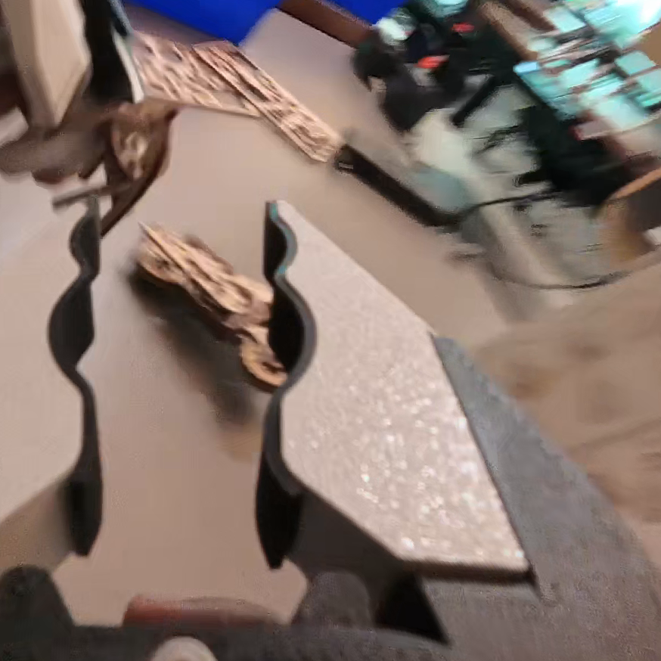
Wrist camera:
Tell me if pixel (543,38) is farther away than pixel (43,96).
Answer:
Yes.
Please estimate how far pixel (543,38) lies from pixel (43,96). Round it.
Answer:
246 centimetres.
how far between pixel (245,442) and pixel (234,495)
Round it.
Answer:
3 centimetres.
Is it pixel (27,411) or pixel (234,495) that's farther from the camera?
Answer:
Pixel (234,495).
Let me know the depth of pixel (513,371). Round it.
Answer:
47 centimetres.
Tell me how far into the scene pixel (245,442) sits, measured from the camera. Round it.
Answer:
33 centimetres.
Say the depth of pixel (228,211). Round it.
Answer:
44 centimetres.
